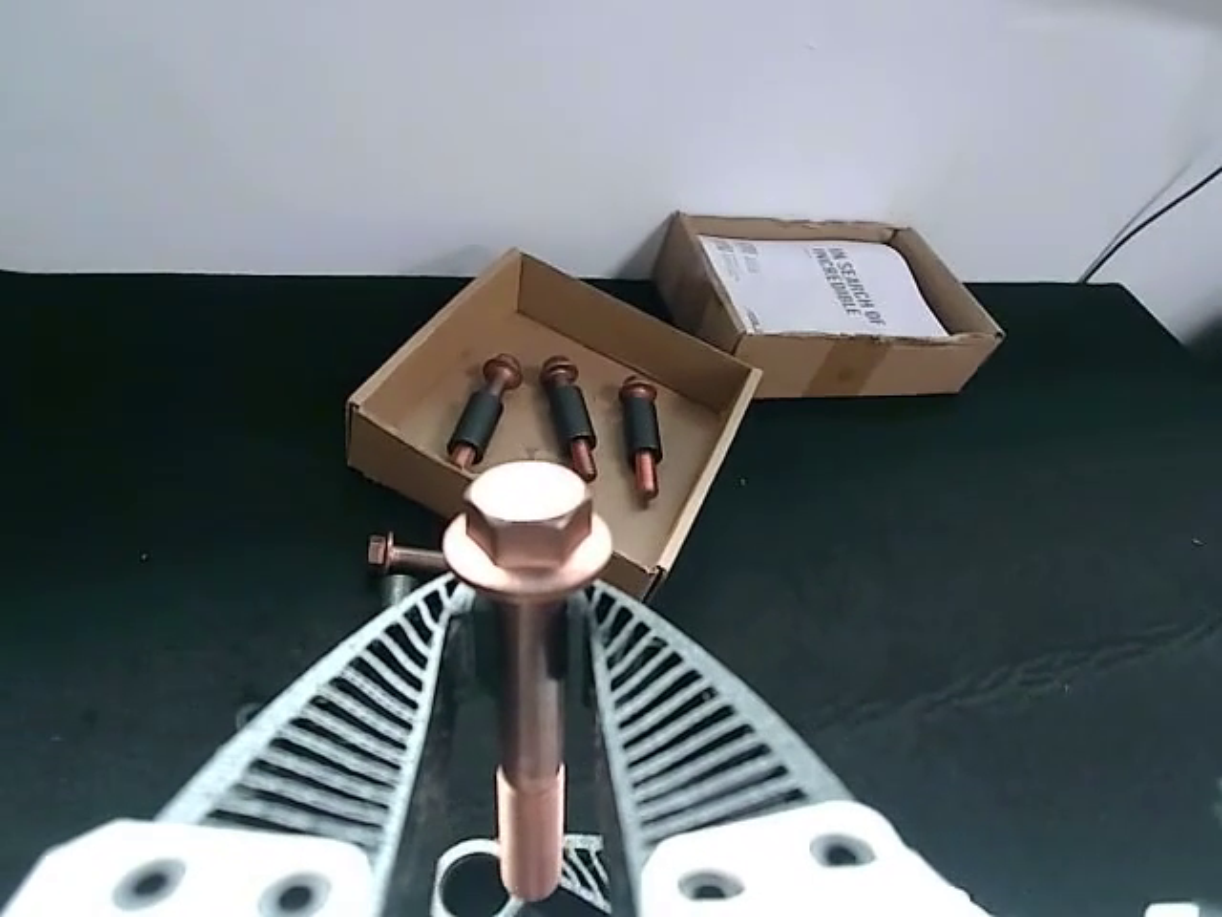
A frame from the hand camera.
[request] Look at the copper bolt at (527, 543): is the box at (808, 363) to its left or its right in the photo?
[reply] Right.
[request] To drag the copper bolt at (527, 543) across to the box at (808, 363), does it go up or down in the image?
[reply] Up.
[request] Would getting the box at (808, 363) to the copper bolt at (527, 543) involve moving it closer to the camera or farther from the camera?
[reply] Closer.
